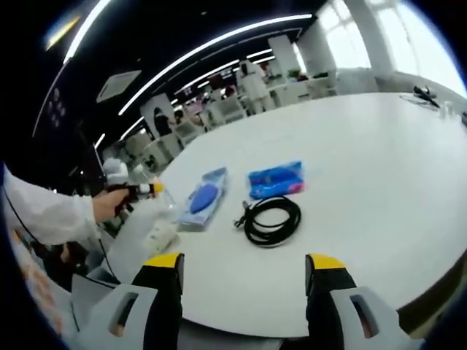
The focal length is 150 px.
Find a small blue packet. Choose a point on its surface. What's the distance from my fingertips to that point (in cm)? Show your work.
Where the fingertips would meet: pixel (253, 245), depth ≈ 12.8 cm
Small blue packet: pixel (281, 180), depth ≈ 35.5 cm
Forward = object depth - fingertip depth = 35.5 - 12.8 = 22.7 cm
Right of the fingertips ≈ 8.3 cm
Down from the fingertips ≈ -6.0 cm
Total distance = √(forward² + right² + down²) = √(22.7² + 8.3² + (-6.0)²) = 24.9 cm
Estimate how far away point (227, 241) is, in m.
0.288
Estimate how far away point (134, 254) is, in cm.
35.3
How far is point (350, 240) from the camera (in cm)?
18.4
